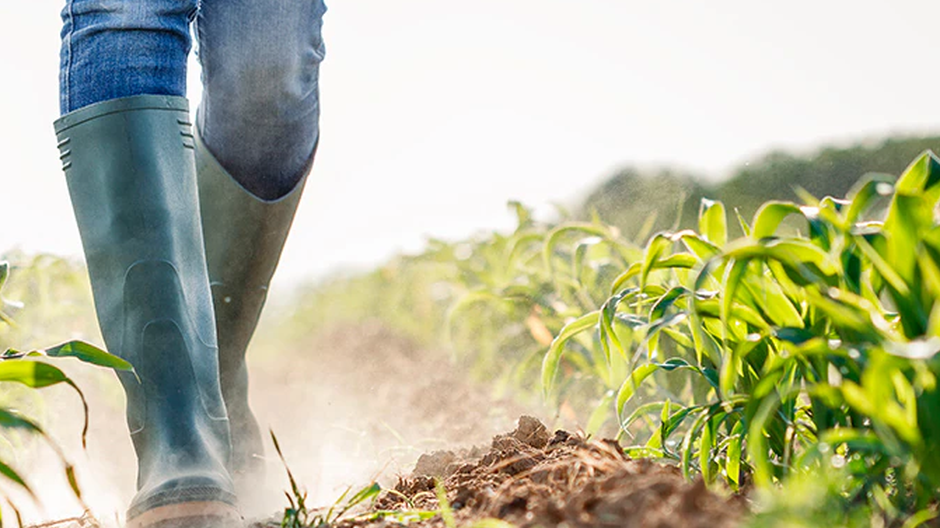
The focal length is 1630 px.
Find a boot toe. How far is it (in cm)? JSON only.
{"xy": [182, 513], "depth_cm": 139.8}
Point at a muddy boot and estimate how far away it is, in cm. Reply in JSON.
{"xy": [154, 303], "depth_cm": 149.8}
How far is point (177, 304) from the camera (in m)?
1.503
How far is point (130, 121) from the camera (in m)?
1.492
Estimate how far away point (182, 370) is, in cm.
149.5
